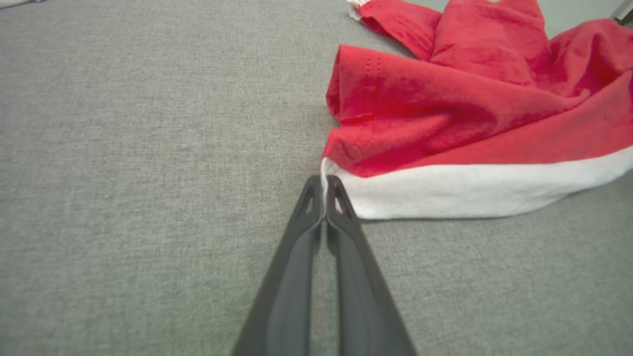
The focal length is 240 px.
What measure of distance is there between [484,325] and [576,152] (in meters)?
0.124

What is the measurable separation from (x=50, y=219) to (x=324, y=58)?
177 millimetres

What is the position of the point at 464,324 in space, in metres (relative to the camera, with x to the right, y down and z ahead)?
(0.062, 0.065, 0.099)

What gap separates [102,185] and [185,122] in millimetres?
47

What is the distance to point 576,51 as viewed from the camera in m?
0.164

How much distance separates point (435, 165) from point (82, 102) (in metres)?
0.188

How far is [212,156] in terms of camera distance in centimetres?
11.8

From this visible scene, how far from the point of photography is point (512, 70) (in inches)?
6.23

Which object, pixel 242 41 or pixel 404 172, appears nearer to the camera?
pixel 404 172

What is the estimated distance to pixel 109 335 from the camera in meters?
0.077

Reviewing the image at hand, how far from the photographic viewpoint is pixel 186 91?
0.456 feet

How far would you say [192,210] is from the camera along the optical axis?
0.103 meters

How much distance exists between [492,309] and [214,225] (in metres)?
0.127

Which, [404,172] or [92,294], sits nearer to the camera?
[92,294]

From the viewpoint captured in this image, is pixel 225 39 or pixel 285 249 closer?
pixel 285 249

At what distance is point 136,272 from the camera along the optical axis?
0.088 metres

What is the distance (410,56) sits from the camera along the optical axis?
0.200 metres

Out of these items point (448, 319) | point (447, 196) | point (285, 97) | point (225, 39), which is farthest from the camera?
point (225, 39)

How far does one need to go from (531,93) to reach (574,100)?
41 mm

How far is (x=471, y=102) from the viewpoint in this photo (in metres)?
0.115

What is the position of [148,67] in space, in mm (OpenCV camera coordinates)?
(-104, -63, 146)

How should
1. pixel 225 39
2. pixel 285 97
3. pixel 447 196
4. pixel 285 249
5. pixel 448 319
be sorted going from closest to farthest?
pixel 285 249, pixel 448 319, pixel 447 196, pixel 285 97, pixel 225 39

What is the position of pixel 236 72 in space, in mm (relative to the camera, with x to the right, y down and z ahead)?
(-52, -63, 155)
